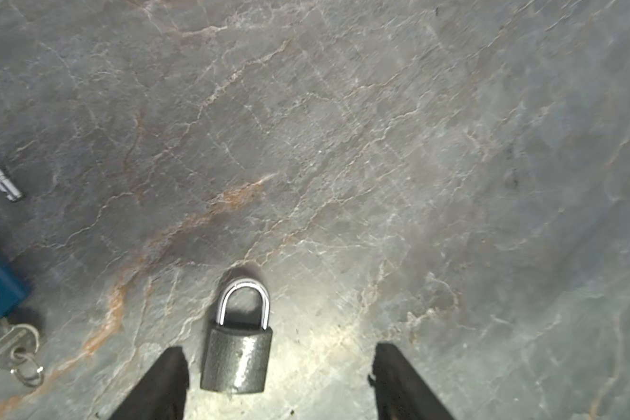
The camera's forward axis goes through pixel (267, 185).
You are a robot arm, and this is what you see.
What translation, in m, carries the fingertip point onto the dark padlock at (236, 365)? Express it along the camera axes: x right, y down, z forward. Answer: (-0.018, 0.031, 0.060)
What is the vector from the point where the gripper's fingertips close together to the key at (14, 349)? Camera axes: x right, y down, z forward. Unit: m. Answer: (-0.114, 0.017, 0.046)
